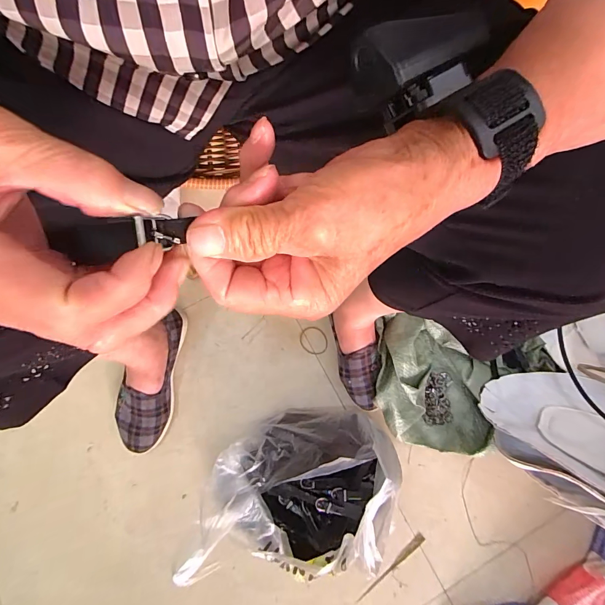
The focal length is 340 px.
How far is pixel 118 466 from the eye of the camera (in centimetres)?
56.1

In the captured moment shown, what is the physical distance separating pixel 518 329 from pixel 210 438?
0.482 metres

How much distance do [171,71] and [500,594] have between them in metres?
0.771

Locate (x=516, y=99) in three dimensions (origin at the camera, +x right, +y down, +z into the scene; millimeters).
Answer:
(90, -86, 145)

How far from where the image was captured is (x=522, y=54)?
158mm

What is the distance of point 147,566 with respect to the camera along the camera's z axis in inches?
20.86

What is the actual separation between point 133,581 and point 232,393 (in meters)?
0.310

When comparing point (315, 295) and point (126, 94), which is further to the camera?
point (126, 94)

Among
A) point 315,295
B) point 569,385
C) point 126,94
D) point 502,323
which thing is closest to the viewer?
point 315,295

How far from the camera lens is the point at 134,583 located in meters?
0.523

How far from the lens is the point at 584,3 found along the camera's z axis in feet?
0.503

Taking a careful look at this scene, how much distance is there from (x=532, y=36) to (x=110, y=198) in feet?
0.664

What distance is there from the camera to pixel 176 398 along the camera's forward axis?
0.580m

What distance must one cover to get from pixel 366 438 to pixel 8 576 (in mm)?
603

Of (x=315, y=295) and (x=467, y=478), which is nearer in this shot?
(x=315, y=295)

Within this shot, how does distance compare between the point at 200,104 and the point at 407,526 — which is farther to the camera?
the point at 407,526

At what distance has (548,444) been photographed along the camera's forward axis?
510mm

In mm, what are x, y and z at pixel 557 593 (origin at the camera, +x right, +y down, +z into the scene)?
(383, 436, 514)

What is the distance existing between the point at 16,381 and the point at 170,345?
0.217m

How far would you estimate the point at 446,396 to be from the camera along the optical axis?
0.587 meters

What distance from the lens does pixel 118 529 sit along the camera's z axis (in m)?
0.546

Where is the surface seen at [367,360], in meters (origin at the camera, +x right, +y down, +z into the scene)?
(0.105, 0.094, 0.551)

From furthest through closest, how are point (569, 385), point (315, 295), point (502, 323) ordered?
point (569, 385) > point (502, 323) > point (315, 295)
